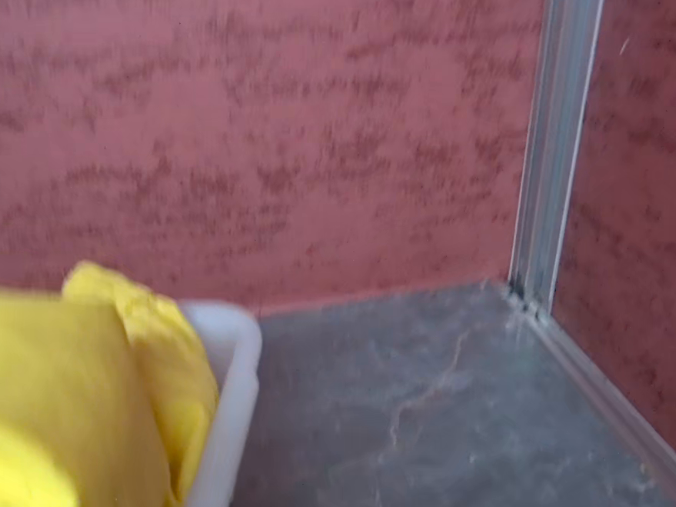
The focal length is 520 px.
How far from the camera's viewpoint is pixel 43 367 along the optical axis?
14.3 centimetres

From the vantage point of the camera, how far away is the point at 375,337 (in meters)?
0.439

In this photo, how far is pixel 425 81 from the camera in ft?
1.483

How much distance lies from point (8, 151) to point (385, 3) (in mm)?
312

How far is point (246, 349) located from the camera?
26.1 centimetres

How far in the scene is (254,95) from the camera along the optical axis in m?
0.428

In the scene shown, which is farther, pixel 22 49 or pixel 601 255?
pixel 601 255

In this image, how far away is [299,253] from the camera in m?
0.493

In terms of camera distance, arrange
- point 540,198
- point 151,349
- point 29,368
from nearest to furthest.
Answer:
1. point 29,368
2. point 151,349
3. point 540,198

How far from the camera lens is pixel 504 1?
0.440m

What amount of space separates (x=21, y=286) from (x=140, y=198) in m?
0.135

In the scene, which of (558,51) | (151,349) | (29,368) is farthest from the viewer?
(558,51)

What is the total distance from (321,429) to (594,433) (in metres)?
0.182

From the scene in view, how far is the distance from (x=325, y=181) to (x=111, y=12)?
0.200m

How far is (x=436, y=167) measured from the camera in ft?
1.592

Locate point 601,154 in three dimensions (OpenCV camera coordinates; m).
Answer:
(0.217, -0.074, 0.440)

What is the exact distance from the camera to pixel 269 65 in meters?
0.422

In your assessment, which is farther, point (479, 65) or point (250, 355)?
point (479, 65)

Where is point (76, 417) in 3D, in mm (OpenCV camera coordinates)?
(-72, 43, 138)

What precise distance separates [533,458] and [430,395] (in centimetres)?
8.2

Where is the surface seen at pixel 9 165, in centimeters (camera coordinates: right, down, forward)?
(-25.9, -6.3, 41.4)

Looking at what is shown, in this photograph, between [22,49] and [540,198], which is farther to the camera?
[540,198]

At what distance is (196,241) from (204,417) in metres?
0.272
